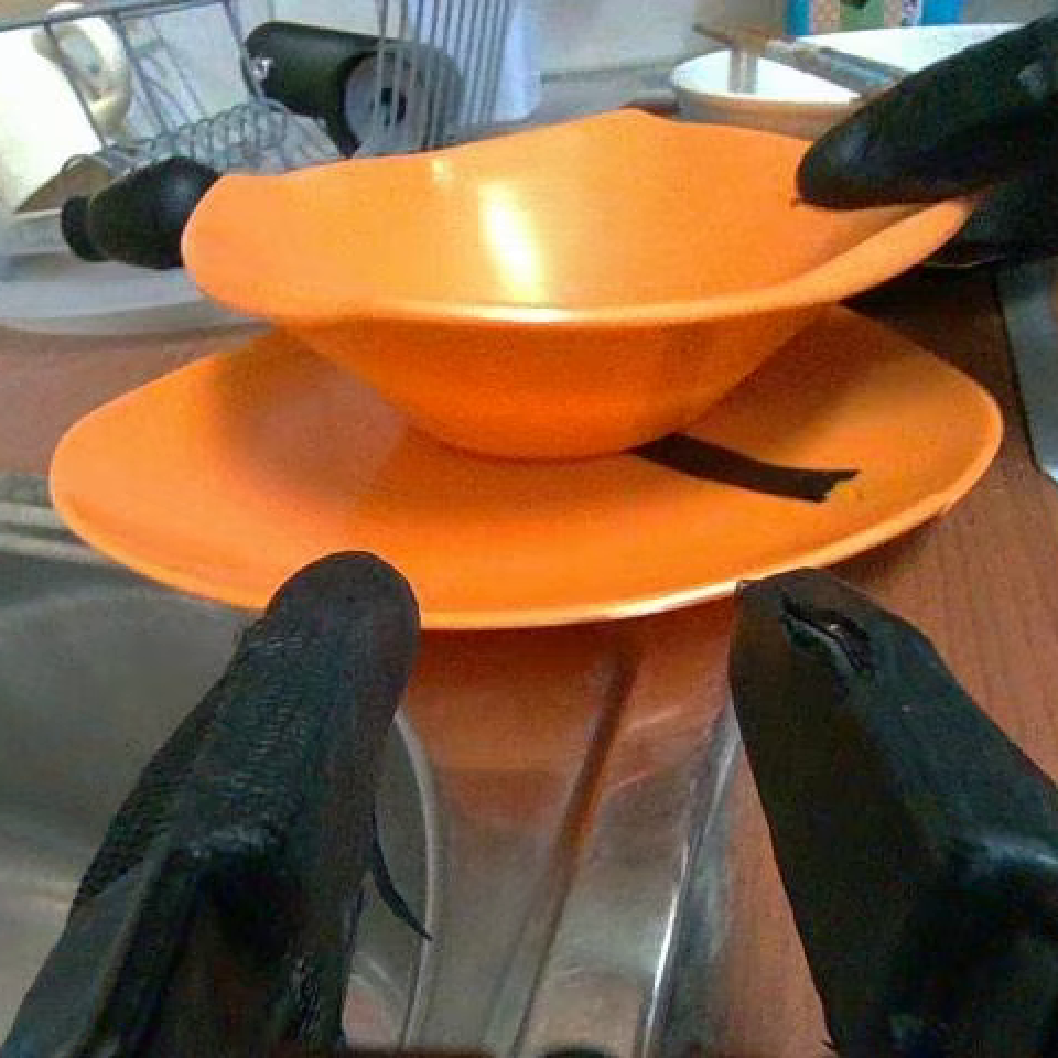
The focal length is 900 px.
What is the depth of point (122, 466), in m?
0.222
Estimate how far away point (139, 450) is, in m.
0.230
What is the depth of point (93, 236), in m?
0.371
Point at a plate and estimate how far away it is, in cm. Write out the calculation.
Position in the image: (523, 508)
Endpoints: (50, 496), (994, 456)
Apparent size = sqrt((994 - 50)^2 + (496 - 456)^2) = 945 px
True size: about 20.0 cm
Depth = focal length * true size / apparent size = 900 * 20.0 / 945 = 19.0 cm
